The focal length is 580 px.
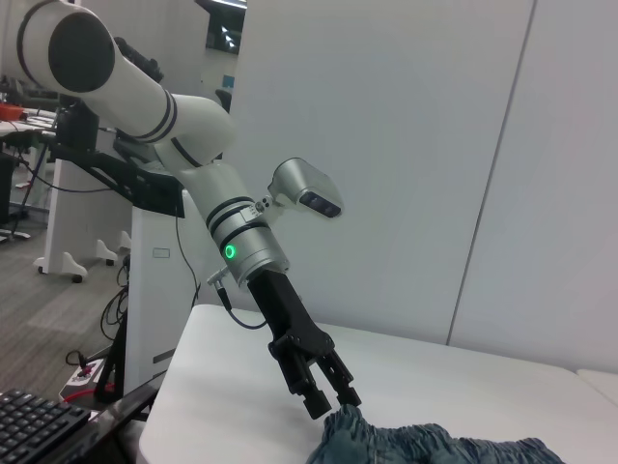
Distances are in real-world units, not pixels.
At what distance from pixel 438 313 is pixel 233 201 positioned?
43.1 cm

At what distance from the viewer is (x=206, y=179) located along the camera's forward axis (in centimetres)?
60.5

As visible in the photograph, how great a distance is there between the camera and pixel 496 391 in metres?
0.75

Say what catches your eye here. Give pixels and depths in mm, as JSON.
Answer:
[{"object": "white stand", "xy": [83, 223], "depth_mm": 3090}, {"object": "black keyboard", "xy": [39, 420], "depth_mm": 807}]

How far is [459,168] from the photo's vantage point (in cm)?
84.0

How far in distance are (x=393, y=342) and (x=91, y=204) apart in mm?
2627

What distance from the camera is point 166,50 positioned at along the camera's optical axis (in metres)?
2.77

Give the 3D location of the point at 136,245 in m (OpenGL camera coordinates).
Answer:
(-0.507, -0.034, -1.665)

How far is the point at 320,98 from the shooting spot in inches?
32.10

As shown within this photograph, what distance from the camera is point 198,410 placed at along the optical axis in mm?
550

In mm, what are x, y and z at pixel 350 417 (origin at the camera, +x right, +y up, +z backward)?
(31, -167, -532)

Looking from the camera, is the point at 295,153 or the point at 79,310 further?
the point at 79,310

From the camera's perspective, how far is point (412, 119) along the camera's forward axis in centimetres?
82.5

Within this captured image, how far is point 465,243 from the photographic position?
0.87 m

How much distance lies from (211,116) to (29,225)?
3598mm

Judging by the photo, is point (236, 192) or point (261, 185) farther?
point (261, 185)

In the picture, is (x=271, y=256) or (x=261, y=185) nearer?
(x=271, y=256)

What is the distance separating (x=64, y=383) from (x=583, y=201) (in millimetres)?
1768
